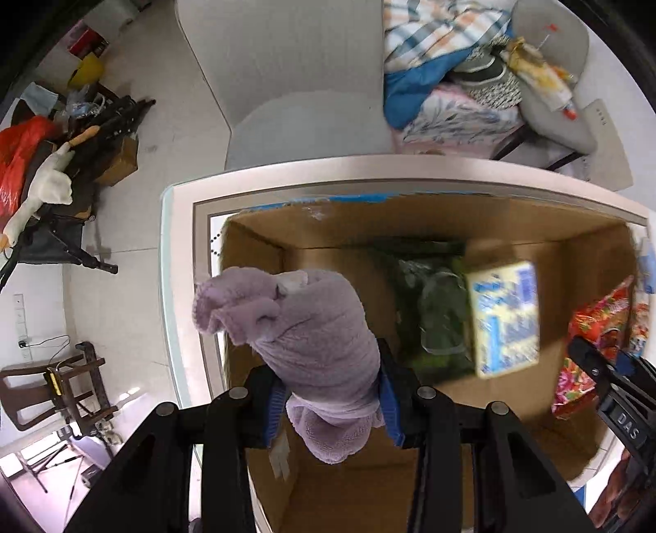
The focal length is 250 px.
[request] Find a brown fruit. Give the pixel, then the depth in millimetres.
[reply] No brown fruit visible
[request] Where in the image can you see an open cardboard box?
[reply] (263, 250)
[request] Estimate how far from the lens the green packet is.
[reply] 165 mm
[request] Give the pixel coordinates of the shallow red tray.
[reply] Not in the image
[request] How much distance separates the camera from point (332, 306)?
[reply] 84 mm
[request] Find a rolled purple fleece cloth and give the pixel.
[reply] (304, 328)
